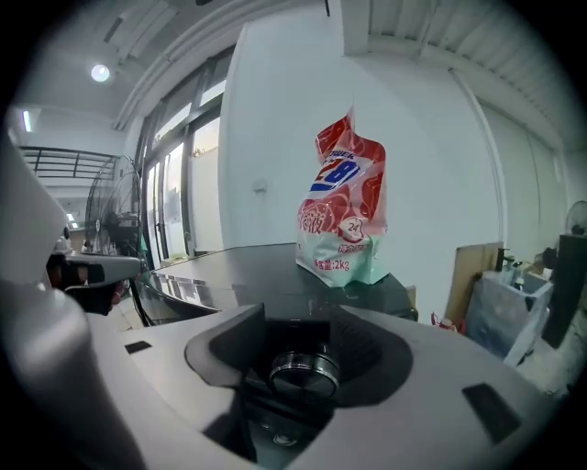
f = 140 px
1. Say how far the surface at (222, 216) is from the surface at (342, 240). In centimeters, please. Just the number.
111
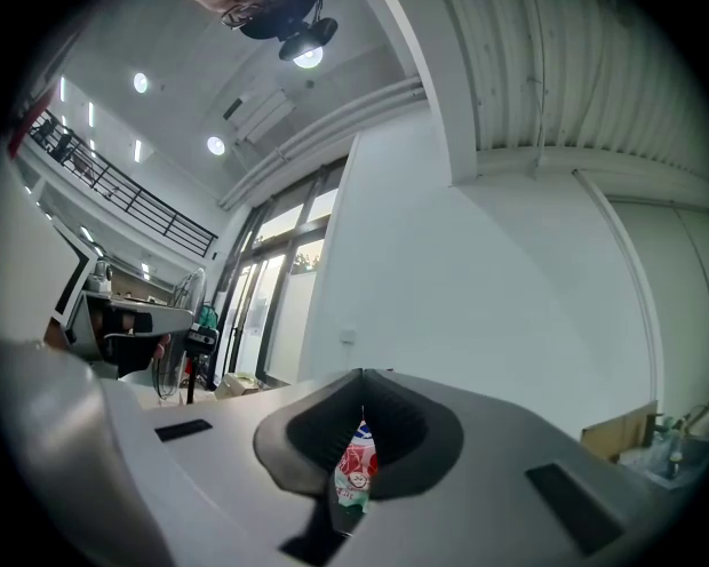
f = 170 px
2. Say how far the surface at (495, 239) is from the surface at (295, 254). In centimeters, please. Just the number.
239
